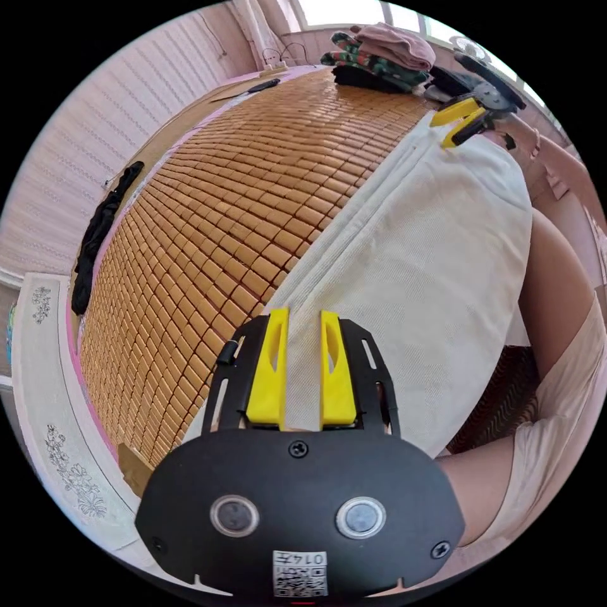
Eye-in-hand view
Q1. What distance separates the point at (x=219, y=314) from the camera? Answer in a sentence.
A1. That's 21.8 centimetres.

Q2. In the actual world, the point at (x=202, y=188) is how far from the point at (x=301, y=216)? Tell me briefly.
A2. Around 24.8 centimetres.

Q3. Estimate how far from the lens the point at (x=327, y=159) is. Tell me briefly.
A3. About 23.3 centimetres from the camera.

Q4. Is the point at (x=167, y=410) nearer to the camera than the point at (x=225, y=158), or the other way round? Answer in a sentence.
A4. It's the point at (x=167, y=410).

